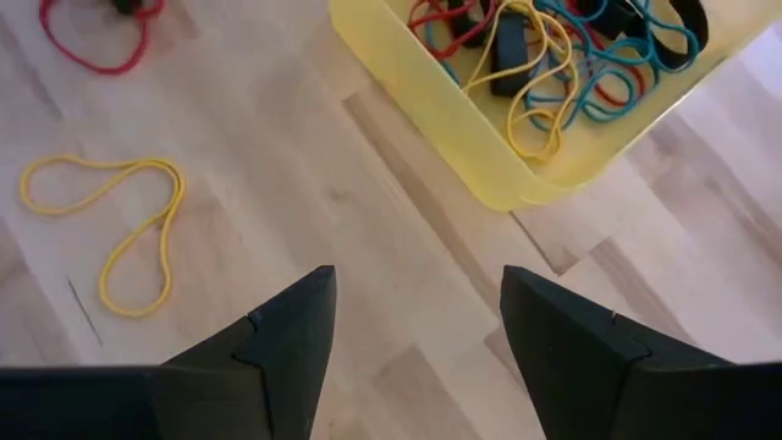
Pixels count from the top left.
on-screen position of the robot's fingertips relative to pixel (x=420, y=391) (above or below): above
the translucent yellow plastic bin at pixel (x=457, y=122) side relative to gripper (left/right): right
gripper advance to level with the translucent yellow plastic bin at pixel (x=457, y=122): 3.8 in
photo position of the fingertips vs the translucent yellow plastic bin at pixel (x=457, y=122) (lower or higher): lower
